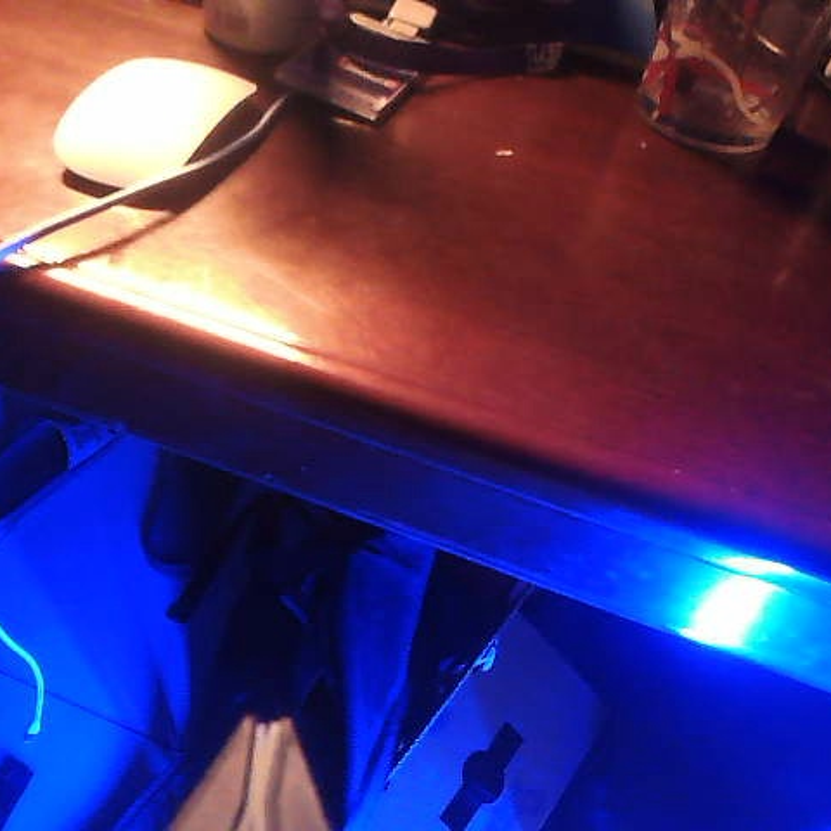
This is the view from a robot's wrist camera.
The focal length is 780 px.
from the fingertips, is the white mouse under 0.19 metres away
Write 1 for yes and 0 for no.
Answer:
0
